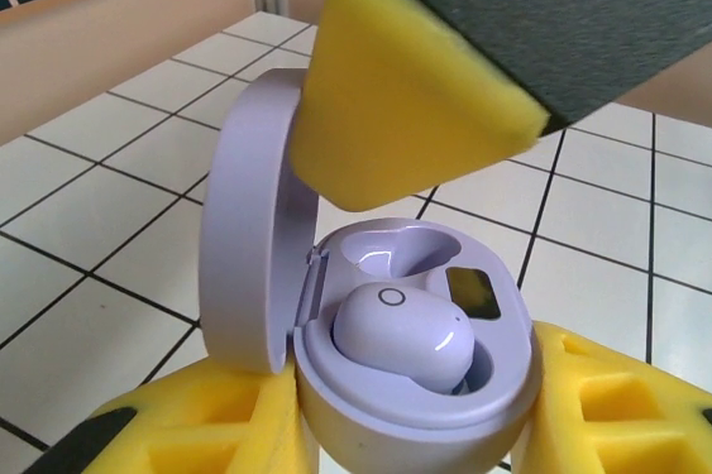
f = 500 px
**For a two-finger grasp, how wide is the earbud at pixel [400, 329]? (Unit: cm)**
About 1.2 cm.

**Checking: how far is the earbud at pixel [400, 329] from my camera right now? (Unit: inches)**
About 2.6 in.

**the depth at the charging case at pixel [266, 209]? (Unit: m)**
About 0.060 m.

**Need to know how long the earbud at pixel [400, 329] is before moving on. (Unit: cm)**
About 1.9 cm.

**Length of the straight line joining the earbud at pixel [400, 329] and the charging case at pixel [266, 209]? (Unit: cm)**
About 2.4 cm.

